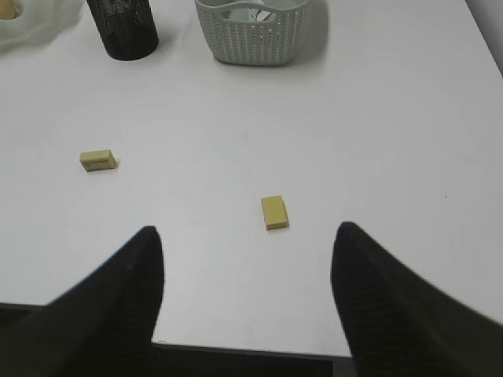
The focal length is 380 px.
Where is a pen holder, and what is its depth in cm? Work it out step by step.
Position in the image: (124, 21)
Edge pixels: (100, 33), (153, 18)
Span in the image = sqrt((153 - 100)^2 + (33 - 18)^2) = 55 px
True span: about 7.4 cm
Distance from the camera = focal length * true span / span in the image = 380 * 7.4 / 55 = 51.1 cm
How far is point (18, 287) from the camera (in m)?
0.352
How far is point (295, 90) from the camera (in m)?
0.494
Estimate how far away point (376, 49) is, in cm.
53.5
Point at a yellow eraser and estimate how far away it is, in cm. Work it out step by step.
Position in the image: (273, 204)
Edge pixels: (272, 196), (277, 228)
Span in the image = sqrt((277 - 272)^2 + (228 - 196)^2) = 32 px
True span: about 3.3 cm
Distance from the camera = focal length * true span / span in the image = 380 * 3.3 / 32 = 39.2 cm
